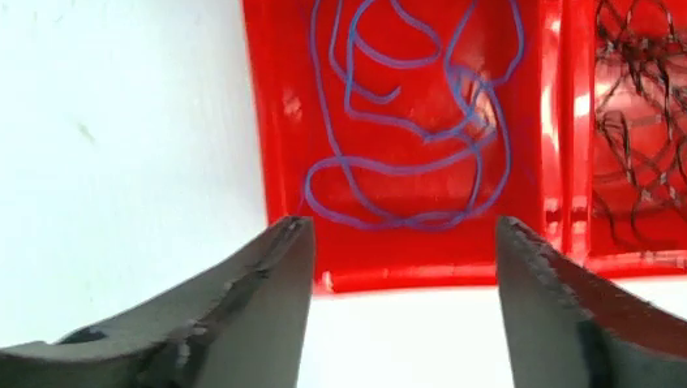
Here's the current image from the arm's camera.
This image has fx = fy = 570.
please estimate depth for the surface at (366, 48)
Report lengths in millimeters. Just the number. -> 283
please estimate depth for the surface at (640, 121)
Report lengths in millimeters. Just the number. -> 268
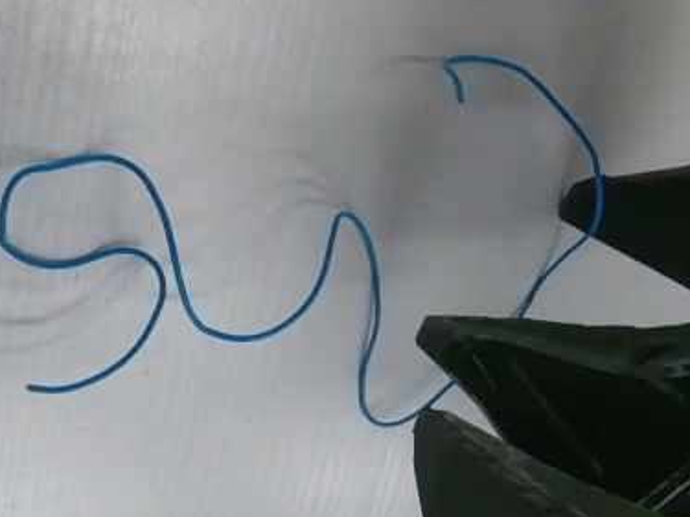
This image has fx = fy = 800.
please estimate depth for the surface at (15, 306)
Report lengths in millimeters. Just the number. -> 206
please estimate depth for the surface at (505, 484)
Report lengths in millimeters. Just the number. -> 110
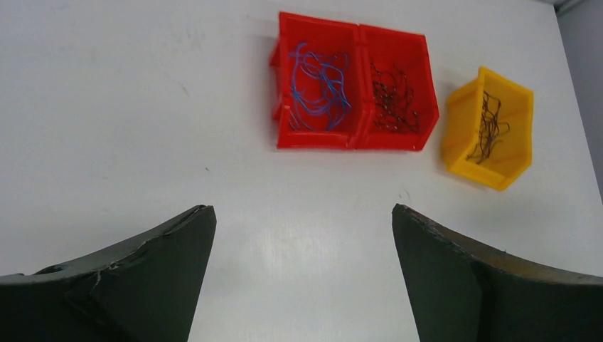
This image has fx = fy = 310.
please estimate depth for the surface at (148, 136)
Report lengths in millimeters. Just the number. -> 413
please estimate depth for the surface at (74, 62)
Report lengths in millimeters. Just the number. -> 406
